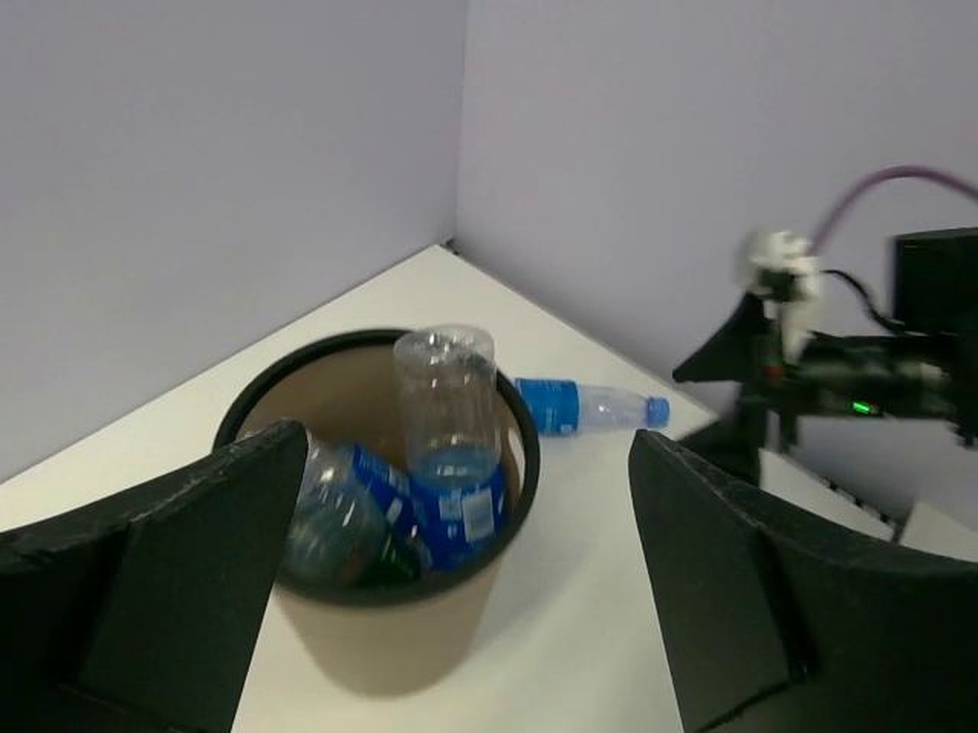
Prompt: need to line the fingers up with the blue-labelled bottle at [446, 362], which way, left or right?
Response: Left.

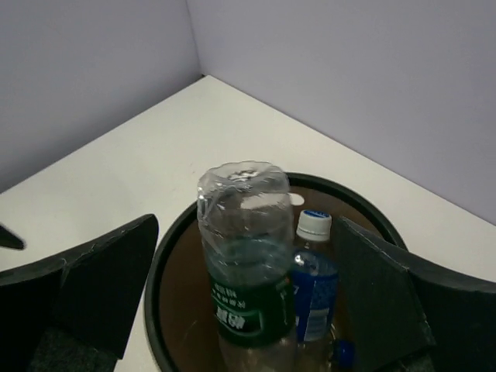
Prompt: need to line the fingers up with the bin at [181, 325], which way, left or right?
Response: Left.

